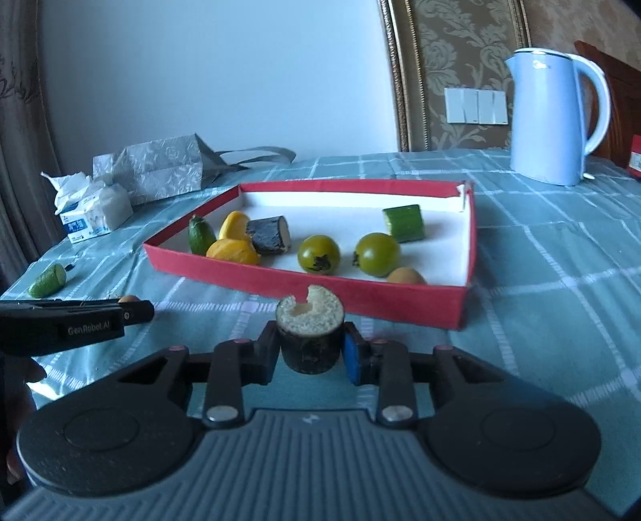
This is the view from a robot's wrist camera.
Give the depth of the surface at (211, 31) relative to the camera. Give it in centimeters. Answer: 62.0
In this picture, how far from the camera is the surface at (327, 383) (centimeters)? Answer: 15.8
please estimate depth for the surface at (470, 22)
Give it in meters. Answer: 0.482
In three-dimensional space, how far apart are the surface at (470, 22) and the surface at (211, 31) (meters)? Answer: 0.681
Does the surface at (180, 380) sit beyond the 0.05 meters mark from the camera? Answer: yep
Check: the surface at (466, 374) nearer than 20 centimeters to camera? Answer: yep
